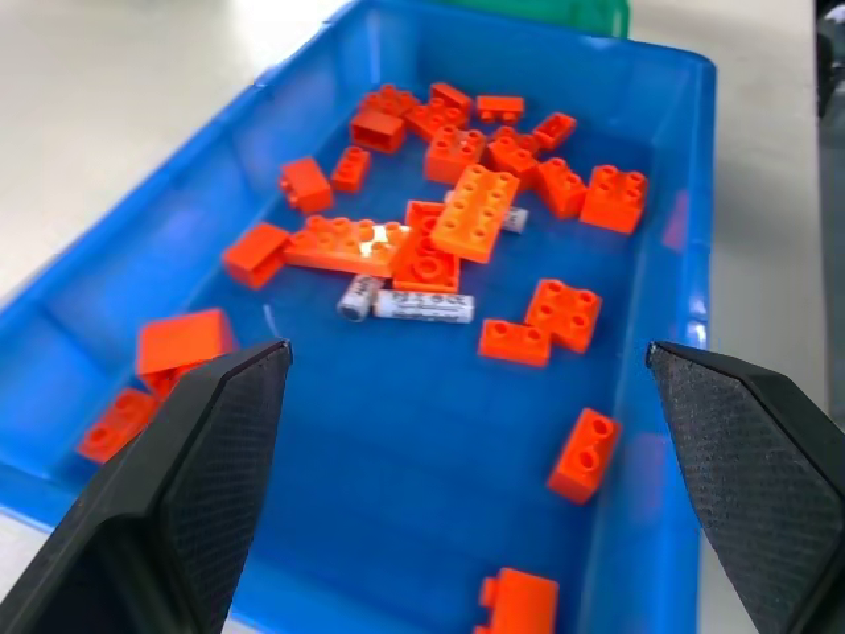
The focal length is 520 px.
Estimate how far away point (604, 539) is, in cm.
18.2
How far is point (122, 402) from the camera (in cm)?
20.7
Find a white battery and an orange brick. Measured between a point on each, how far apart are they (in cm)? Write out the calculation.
White battery: at (394, 304), depth ≈ 24.3 cm
Orange brick: at (576, 476), depth ≈ 18.7 cm
Difference in the image plane ≈ 9.3 cm
Depth difference = 24.3 - 18.7 = 5.6 cm
Distance = sqrt(difference in the image plane^2 + depth difference^2) = sqrt(9.3^2 + 5.6^2) = 10.9 cm
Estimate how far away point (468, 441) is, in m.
0.213
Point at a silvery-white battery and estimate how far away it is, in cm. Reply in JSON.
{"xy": [518, 217], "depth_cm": 28.1}
